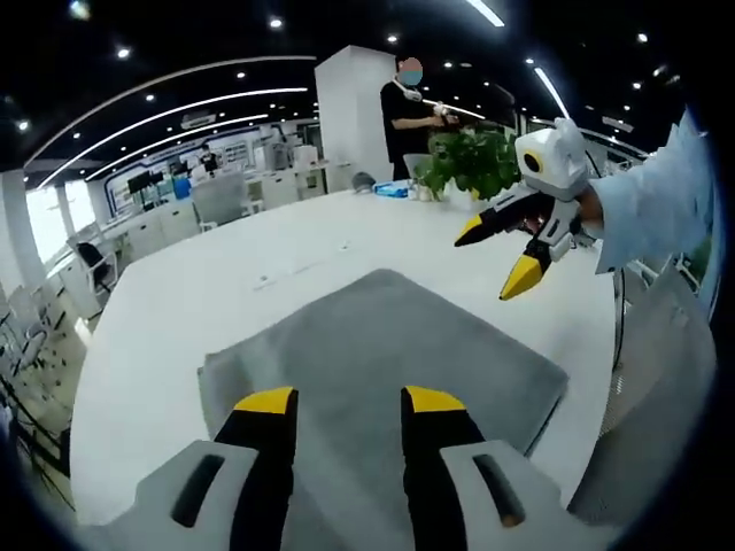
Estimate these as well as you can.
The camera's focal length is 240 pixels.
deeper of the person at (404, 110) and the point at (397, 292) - The person at (404, 110)
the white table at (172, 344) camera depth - 12.1 inches
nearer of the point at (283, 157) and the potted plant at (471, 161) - The potted plant at (471, 161)
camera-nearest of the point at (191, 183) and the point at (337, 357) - The point at (337, 357)
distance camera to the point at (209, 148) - 184.4 inches
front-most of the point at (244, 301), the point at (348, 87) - The point at (244, 301)
